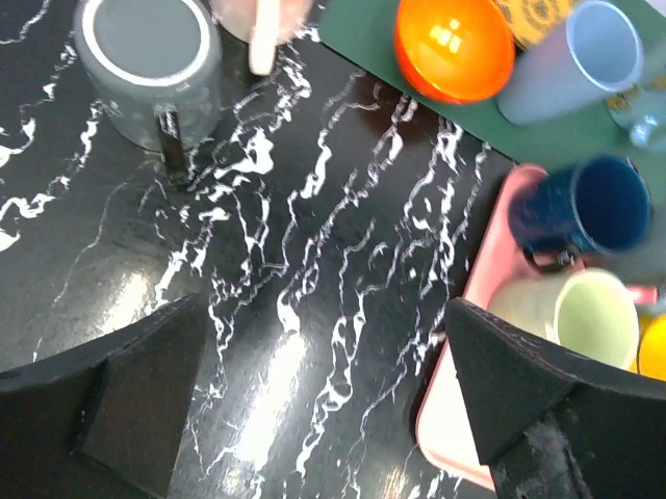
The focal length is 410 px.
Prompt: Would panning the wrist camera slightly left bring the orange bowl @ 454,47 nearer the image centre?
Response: no

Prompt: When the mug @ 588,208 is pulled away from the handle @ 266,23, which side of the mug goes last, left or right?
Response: left

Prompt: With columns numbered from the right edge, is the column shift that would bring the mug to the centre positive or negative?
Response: positive

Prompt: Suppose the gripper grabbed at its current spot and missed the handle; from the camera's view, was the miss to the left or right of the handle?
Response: right

